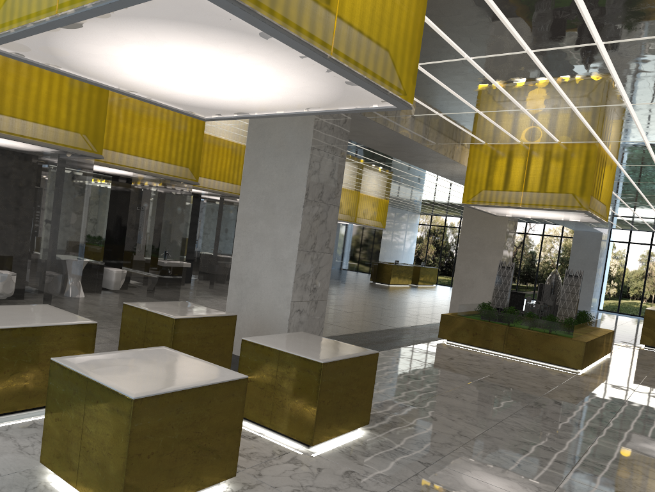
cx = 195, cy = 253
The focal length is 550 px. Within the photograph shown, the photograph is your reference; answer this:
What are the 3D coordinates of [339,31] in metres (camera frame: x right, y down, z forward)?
(1.25, -1.90, 4.66)

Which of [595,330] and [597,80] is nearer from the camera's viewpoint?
[597,80]

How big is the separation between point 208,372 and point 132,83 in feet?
11.1

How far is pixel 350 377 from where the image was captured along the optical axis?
7.20 meters

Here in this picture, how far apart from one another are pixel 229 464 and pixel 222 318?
3.88 m

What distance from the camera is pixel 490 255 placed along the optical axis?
20.8 metres

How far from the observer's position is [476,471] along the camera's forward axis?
6.79 metres

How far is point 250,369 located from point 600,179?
12.9m

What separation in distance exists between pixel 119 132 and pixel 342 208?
2139cm

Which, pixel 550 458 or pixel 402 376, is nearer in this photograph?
pixel 550 458

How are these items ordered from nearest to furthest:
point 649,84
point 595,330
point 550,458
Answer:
1. point 550,458
2. point 649,84
3. point 595,330

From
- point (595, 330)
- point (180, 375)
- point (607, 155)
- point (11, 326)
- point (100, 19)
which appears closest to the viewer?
point (100, 19)

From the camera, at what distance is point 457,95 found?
11.3 m

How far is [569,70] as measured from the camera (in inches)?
356

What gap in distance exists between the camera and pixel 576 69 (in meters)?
8.96

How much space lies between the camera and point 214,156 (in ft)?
65.2

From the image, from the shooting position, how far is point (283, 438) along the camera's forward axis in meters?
7.11

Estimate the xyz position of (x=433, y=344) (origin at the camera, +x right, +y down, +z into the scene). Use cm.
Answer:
(694, 262, 1592)

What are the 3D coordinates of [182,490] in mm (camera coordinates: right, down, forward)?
(-122, 2184, 5059)

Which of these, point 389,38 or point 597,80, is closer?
point 389,38

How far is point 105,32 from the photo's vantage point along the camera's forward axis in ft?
15.3

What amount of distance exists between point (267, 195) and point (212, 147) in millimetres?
9047

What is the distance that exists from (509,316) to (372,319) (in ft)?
15.6
